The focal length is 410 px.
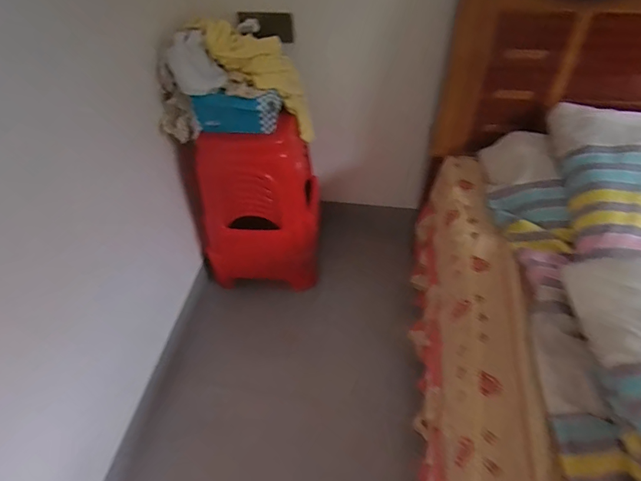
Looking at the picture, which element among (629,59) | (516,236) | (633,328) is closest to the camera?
(633,328)

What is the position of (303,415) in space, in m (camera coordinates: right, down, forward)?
(-0.064, 0.670, 1.551)

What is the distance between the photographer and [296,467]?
148.7cm

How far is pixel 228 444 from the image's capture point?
144.9 cm

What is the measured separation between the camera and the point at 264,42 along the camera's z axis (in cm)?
108.4

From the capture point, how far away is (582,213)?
3.018 ft

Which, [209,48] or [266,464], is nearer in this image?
[209,48]

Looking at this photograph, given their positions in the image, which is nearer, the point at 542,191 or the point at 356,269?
the point at 542,191

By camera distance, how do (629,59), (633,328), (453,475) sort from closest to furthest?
1. (633,328)
2. (453,475)
3. (629,59)

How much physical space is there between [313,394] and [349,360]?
0.192m

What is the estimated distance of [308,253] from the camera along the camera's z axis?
1.597m

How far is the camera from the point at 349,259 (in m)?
1.755

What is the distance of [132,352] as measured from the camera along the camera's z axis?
1.098 metres

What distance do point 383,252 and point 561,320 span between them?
0.960 m

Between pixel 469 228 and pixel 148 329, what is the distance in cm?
92.6

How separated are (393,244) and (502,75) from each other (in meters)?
0.799

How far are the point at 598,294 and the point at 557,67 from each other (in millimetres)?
670

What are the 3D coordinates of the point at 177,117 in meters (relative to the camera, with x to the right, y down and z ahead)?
(-0.403, -0.348, 1.145)

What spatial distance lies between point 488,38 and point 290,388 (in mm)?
1339

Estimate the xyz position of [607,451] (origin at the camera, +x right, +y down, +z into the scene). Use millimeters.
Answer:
(468, 344, 663)

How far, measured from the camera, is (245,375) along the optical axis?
154.4 centimetres

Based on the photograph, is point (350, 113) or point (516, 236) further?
point (350, 113)

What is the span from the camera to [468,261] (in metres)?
0.989
